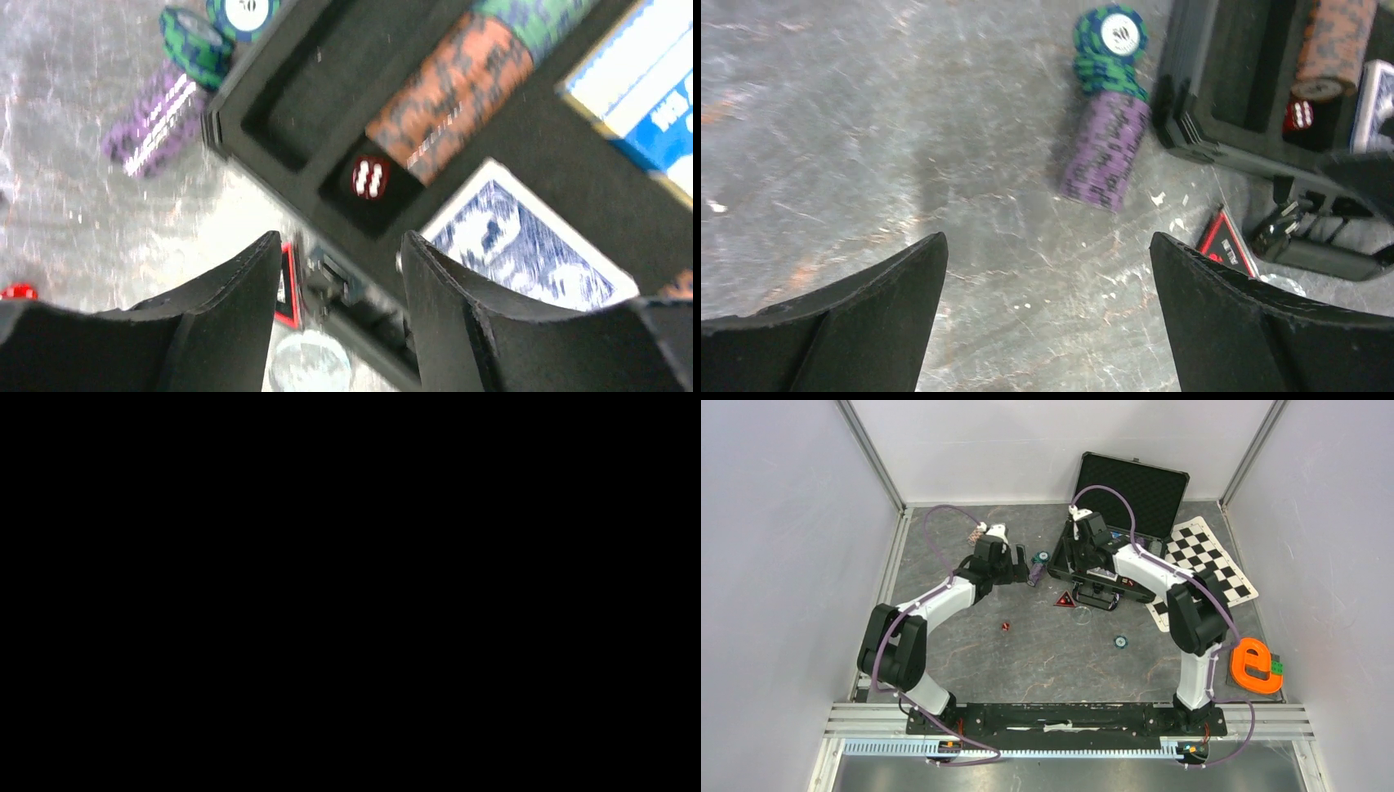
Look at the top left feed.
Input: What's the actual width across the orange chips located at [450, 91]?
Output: roughly 3.7 centimeters
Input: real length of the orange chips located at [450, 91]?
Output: roughly 6.8 centimeters
